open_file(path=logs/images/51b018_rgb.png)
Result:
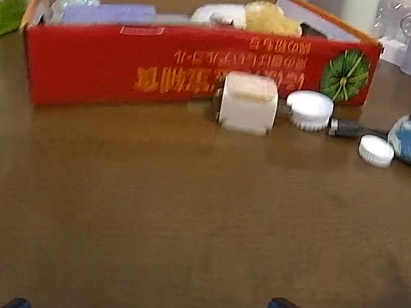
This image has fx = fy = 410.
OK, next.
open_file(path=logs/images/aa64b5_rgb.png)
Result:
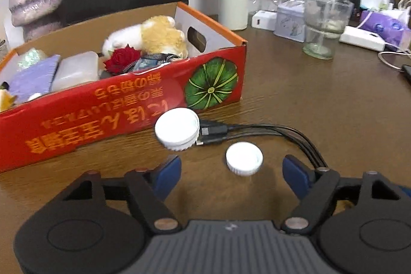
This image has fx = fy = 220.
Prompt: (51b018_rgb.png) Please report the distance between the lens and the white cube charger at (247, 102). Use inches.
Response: 11.7

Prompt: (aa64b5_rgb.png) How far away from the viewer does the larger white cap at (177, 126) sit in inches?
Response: 7.5

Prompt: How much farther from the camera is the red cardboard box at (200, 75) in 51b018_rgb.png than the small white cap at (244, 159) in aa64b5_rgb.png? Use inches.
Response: 5.7

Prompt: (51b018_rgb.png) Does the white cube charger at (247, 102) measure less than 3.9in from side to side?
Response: Yes

